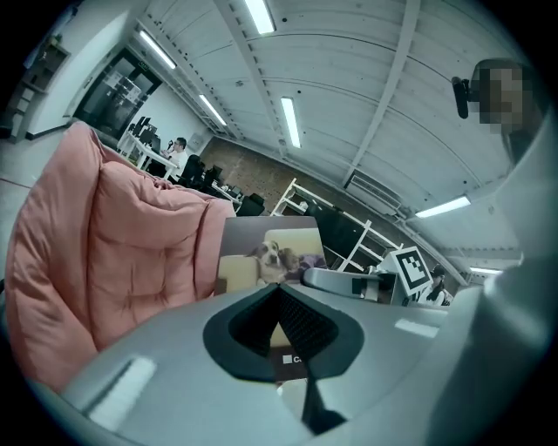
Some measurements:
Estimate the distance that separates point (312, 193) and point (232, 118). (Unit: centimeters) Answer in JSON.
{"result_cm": 366}
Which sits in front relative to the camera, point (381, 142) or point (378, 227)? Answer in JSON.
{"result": "point (381, 142)"}
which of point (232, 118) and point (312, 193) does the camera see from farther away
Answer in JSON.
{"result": "point (232, 118)"}
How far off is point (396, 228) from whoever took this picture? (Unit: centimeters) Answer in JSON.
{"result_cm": 300}
